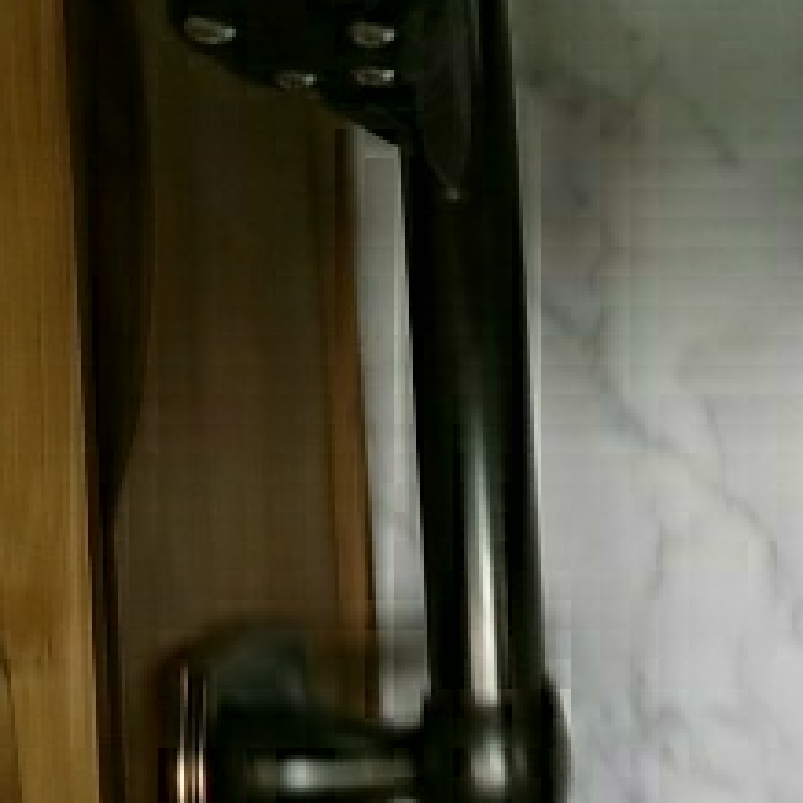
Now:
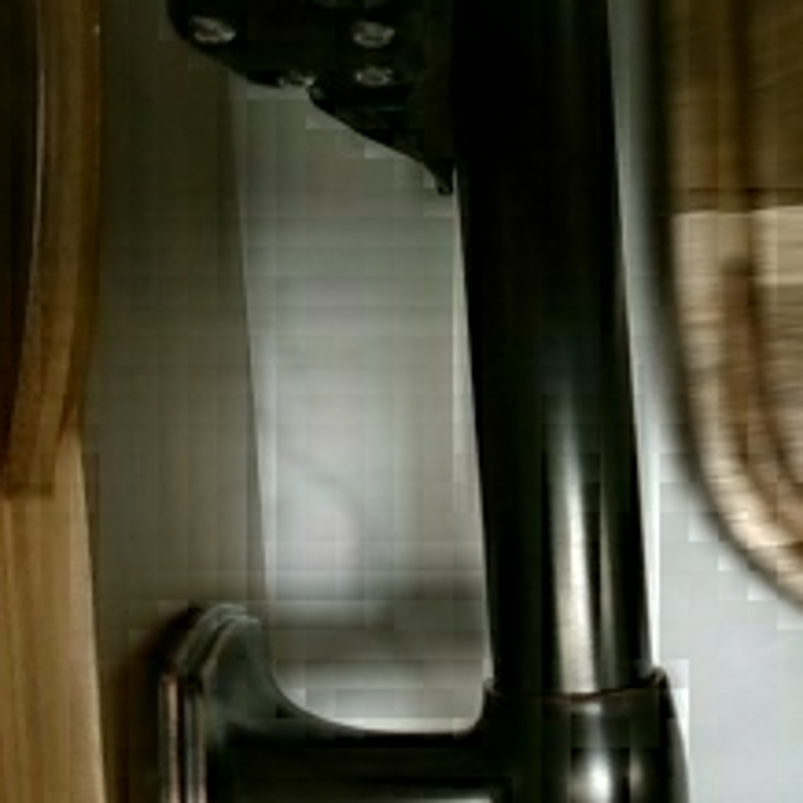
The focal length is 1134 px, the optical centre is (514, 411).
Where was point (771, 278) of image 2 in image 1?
out of view
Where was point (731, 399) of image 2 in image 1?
out of view
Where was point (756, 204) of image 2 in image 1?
out of view
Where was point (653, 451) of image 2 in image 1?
out of view
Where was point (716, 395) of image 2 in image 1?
out of view
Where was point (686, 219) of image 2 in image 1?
out of view
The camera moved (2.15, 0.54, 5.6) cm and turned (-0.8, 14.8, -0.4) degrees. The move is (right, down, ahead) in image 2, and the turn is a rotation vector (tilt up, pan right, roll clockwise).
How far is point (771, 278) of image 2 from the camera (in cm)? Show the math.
In image 1: out of view, so can't triangulate
Estimated depth ≈ 21.1 cm
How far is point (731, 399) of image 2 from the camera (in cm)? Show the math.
In image 1: out of view, so can't triangulate
Estimated depth ≈ 20.9 cm
